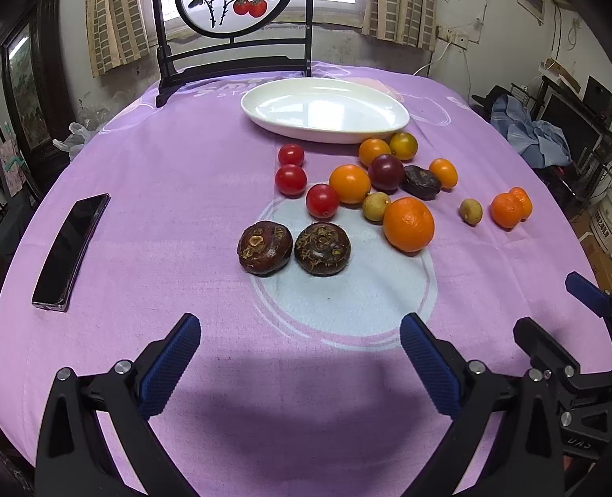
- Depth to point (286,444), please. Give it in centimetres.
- approximately 11.2 centimetres
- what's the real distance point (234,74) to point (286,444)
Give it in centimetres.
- approximately 69.0 centimetres
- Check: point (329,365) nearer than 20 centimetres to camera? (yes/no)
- yes
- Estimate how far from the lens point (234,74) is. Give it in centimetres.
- approximately 48.3 centimetres
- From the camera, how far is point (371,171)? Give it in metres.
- approximately 0.229 metres
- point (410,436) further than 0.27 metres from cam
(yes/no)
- no
